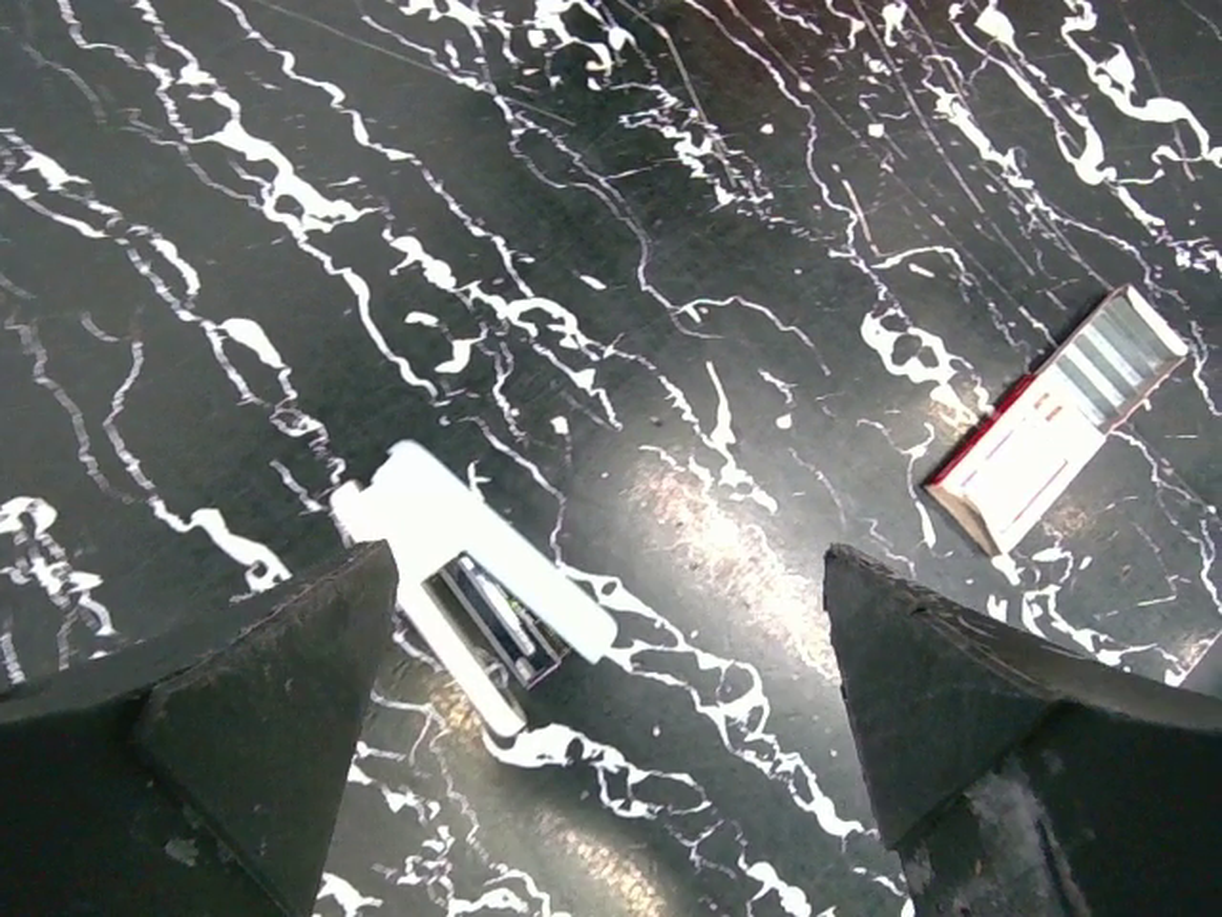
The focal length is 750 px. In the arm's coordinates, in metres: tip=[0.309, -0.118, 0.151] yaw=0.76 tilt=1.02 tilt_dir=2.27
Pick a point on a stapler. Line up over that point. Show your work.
Stapler: pixel (478, 612)
Going straight down, the gripper lands at: (572, 568)
Offset right in the picture ≈ -0.033 m
Offset up in the picture ≈ -0.016 m
Picture right, in the arm's axes = (cos(yaw), sin(yaw)) = (cos(0.76), sin(0.76)) = (0.725, 0.689)
Picture up, in the arm's axes = (-sin(yaw), cos(yaw)) = (-0.689, 0.725)
Move = offset right * picture right + offset up * picture up = -0.033 * (0.725, 0.689) + (-0.016) * (-0.689, 0.725) = (-0.013, -0.034) m
Goal = tip + move = (0.309, -0.118) + (-0.013, -0.034) = (0.296, -0.152) m
Distance to move = sqrt((-0.013)^2 + (-0.034)^2) = 0.036 m
Lined up already (within 0.02 m)? 0.036 >= 0.02, so no
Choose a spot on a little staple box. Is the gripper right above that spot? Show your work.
Little staple box: pixel (1051, 430)
Going straight down, the gripper lands at: (572, 568)
Offset right in the picture ≈ 0.195 m
Offset up in the picture ≈ 0.057 m
Picture right, in the arm's axes = (cos(yaw), sin(yaw)) = (cos(0.76), sin(0.76)) = (0.725, 0.689)
Picture up, in the arm's axes = (-sin(yaw), cos(yaw)) = (-0.689, 0.725)
Move = offset right * picture right + offset up * picture up = 0.195 * (0.725, 0.689) + 0.057 * (-0.689, 0.725) = (0.102, 0.176) m
Goal = tip + move = (0.309, -0.118) + (0.102, 0.176) = (0.411, 0.058) m
Distance to move = sqrt(0.102^2 + 0.176^2) = 0.203 m
Lined up (within 0.02 m)? 0.203 >= 0.02, so no
